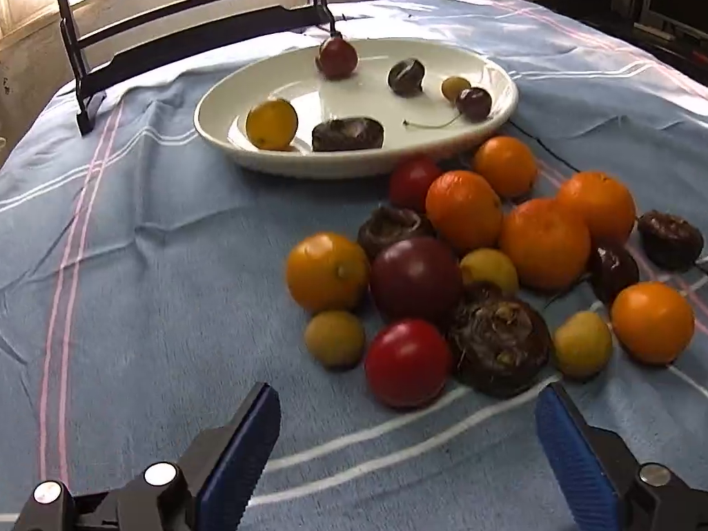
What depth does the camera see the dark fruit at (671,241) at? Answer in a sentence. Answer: The camera is separated from the dark fruit at (671,241) by 19.7 cm.
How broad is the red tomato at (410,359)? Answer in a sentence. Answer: A gripper closing on the red tomato at (410,359) needs an opening of about 3.2 cm.
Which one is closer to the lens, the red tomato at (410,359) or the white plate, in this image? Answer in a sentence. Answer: Out of the red tomato at (410,359) and the white plate, closest to the camera is the red tomato.
